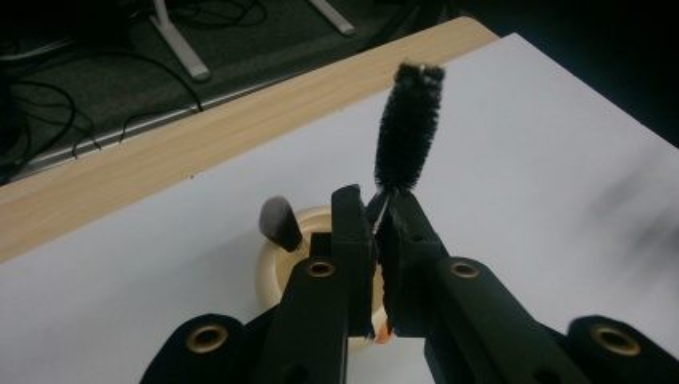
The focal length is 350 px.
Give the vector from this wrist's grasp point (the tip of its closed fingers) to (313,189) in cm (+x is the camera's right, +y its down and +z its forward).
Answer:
(-3.8, -1.0, 26.4)

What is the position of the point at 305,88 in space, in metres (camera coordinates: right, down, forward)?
(-0.049, -0.146, 0.489)

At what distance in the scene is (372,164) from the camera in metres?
0.408

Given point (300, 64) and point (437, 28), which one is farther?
point (300, 64)

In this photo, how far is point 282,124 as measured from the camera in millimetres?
449

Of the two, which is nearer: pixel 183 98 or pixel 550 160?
pixel 550 160

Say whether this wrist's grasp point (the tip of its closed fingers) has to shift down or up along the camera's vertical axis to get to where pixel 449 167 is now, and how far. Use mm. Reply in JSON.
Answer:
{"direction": "up", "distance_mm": 38}

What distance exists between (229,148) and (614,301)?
456 millimetres

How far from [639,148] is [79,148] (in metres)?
1.442

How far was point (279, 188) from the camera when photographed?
37.1 centimetres

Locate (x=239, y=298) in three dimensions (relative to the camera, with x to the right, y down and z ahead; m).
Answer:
(-0.088, 0.094, 0.306)

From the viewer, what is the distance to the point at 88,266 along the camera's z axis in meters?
0.301

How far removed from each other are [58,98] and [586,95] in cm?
155.2

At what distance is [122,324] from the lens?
0.925ft

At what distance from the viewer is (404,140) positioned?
0.089m

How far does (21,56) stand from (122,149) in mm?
1366

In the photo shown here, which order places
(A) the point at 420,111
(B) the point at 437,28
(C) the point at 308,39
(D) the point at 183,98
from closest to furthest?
1. (A) the point at 420,111
2. (B) the point at 437,28
3. (D) the point at 183,98
4. (C) the point at 308,39

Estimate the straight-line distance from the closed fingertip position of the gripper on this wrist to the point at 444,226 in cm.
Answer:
28.5

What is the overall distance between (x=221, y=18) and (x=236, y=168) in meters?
1.474

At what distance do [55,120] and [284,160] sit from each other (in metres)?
1.217

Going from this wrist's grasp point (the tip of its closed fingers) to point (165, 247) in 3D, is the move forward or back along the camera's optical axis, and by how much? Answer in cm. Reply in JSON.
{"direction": "forward", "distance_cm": 20.6}

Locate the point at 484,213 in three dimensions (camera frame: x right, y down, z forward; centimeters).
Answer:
(16.5, 2.4, 39.5)

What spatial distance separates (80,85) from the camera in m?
1.261

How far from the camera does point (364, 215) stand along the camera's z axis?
10.0 cm

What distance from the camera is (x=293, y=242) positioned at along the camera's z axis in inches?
8.77

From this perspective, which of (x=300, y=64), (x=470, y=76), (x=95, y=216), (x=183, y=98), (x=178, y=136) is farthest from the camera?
(x=300, y=64)

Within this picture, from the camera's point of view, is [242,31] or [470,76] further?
[242,31]
